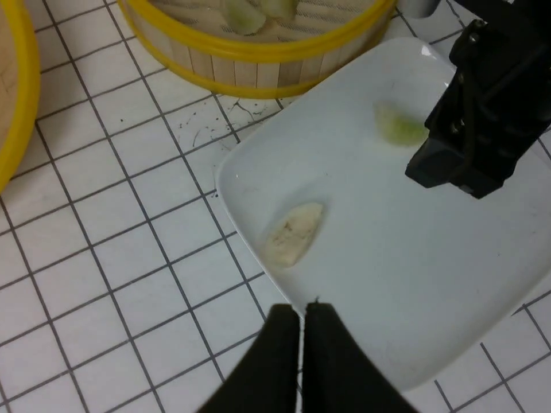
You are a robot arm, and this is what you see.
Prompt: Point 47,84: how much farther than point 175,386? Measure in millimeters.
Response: 65 mm

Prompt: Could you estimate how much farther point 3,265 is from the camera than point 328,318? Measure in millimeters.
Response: 299 mm

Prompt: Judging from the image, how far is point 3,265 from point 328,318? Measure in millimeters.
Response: 371 mm

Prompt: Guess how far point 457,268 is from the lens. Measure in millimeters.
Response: 414 mm

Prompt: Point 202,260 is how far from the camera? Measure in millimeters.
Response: 411 mm

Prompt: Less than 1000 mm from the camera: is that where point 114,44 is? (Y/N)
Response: Y

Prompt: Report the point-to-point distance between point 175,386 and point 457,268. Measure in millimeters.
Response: 237 mm

